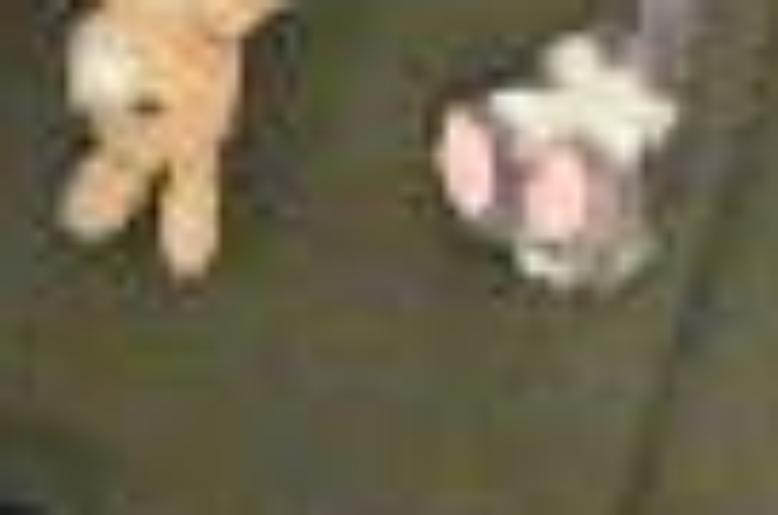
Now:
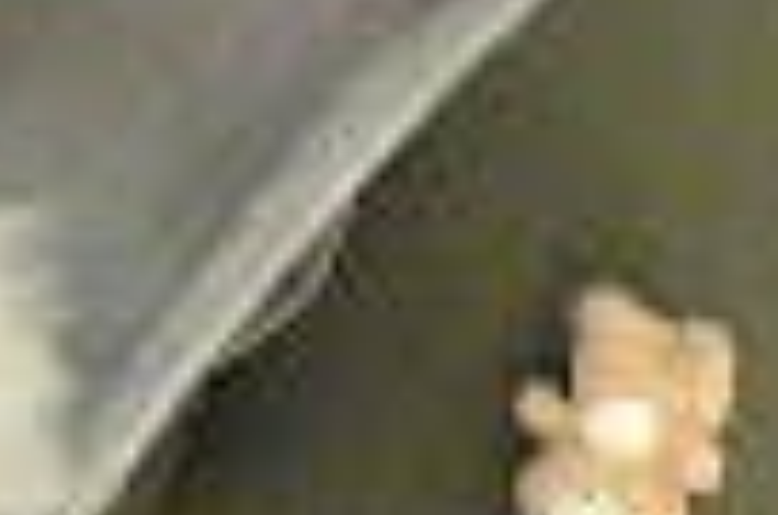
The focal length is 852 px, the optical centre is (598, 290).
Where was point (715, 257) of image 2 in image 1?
out of view
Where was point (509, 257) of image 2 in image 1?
out of view
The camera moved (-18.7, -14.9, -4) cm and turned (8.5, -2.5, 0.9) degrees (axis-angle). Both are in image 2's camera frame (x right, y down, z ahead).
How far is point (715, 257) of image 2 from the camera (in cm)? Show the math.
Same point in image 1: out of view, so can't triangulate
Estimated depth ≈ 51.0 cm
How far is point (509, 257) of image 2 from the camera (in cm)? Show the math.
Same point in image 1: out of view, so can't triangulate
Estimated depth ≈ 44.4 cm
